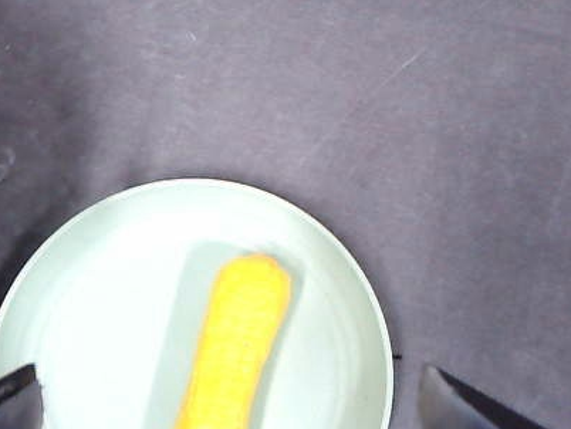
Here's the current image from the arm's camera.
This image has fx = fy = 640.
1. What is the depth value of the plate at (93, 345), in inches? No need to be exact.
13 in
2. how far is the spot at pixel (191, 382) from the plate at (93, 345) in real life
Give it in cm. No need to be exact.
7 cm
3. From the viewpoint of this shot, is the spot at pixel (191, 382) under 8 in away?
no
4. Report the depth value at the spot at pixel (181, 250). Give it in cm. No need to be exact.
35 cm
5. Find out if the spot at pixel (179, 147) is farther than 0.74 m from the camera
no
